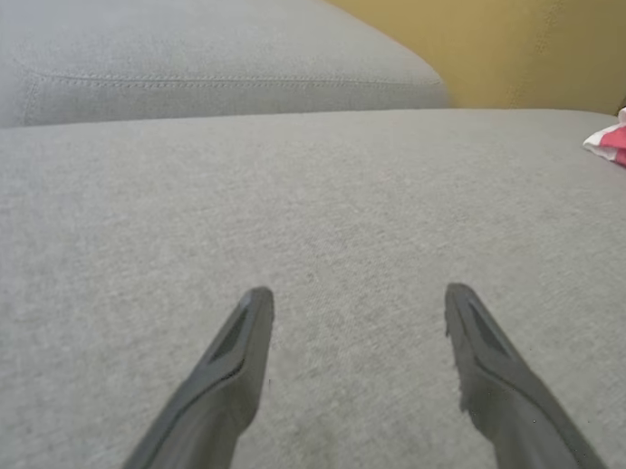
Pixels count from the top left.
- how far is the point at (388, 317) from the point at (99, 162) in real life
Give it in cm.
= 15.5
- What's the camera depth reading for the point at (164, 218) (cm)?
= 17.8
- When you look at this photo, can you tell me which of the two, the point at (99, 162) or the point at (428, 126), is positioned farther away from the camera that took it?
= point at (428, 126)
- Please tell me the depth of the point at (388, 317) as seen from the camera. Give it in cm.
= 14.7
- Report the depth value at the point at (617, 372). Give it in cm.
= 14.0
